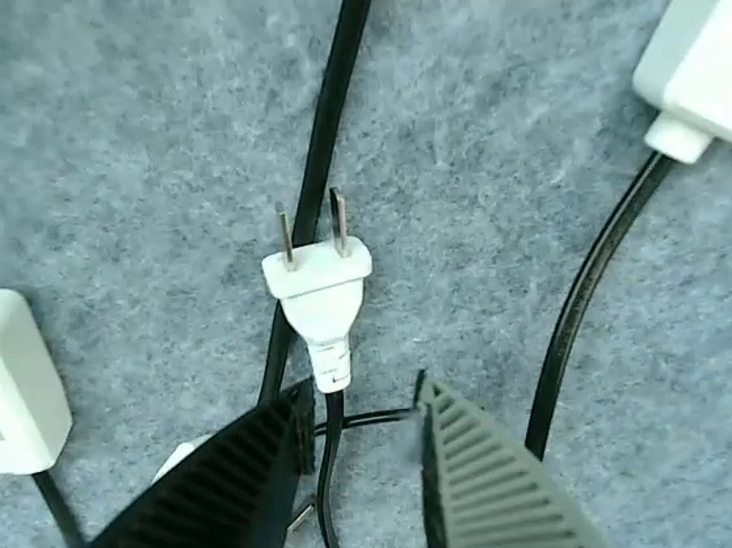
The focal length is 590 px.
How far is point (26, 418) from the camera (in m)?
0.145
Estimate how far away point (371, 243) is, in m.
0.143
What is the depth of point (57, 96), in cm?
12.4
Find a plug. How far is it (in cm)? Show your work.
Location: (314, 278)
Endpoints: (284, 312), (370, 270)
Size in pixels = √((370 - 284)² + (312 - 270)²) = 96 px
Actual size ≈ 2.2 cm
Distance = focal length · actual size / size in pixels = 590 · 2.2 / 96 = 13.5 cm
